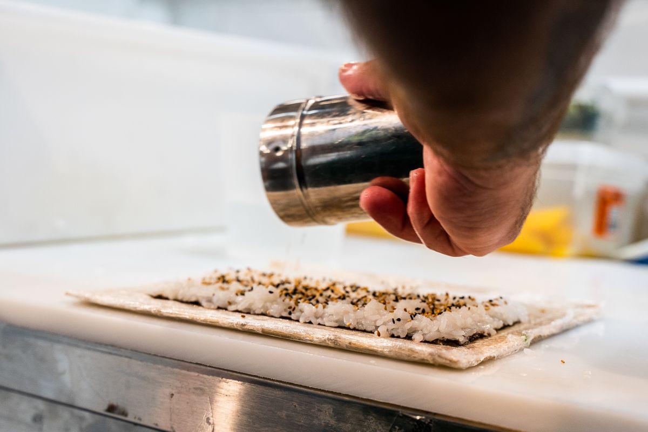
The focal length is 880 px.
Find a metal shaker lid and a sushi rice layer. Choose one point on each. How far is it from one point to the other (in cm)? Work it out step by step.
Metal shaker lid: at (284, 162), depth ≈ 50.7 cm
Sushi rice layer: at (349, 305), depth ≈ 46.4 cm
Difference in the image plane ≈ 8.5 cm
Depth difference = 50.7 − 46.4 = 4.3 cm
Straight-line distance = √(difference in the image plane² + depth difference²) = √(8.5² + 4.3²) = 9.5 cm
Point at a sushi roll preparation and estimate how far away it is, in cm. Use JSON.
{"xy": [352, 315], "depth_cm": 45.1}
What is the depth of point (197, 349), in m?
0.449
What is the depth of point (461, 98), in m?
0.342
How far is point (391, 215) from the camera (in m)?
0.479
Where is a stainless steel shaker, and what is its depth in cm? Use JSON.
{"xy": [331, 156], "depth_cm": 49.4}
